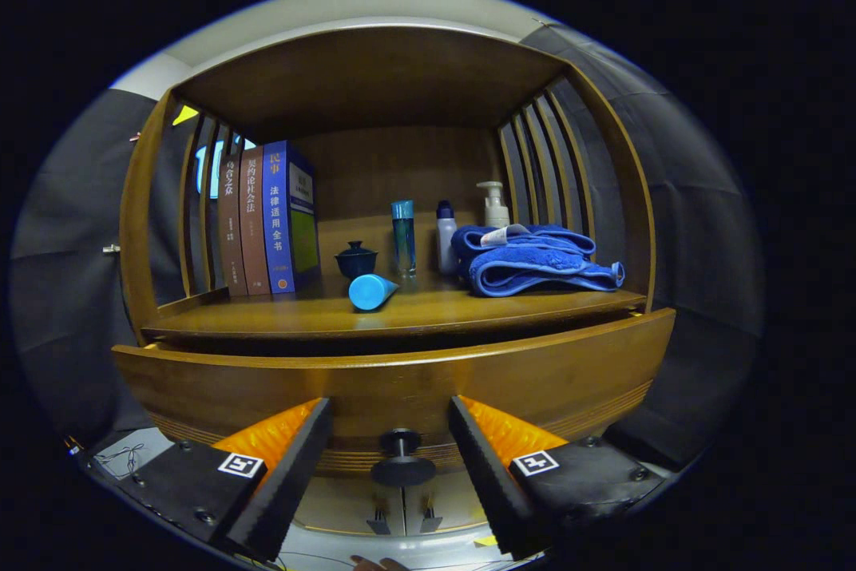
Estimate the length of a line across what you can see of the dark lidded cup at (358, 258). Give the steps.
True span ≈ 6.3 cm
Edge pixels: (338, 266), (375, 252)
Span in the image = sqrt((375 - 338)^2 + (266 - 252)^2) = 40 px
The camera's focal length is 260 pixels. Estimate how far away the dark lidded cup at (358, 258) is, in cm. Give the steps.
Depth = focal length * true span / span in the image = 260 * 6.3 / 40 = 41.0 cm
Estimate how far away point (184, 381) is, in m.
0.129
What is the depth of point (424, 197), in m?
0.480
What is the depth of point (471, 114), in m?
0.374
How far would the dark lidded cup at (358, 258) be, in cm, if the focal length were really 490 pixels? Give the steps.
Depth = focal length * true span / span in the image = 490 * 6.3 / 40 = 77.2 cm
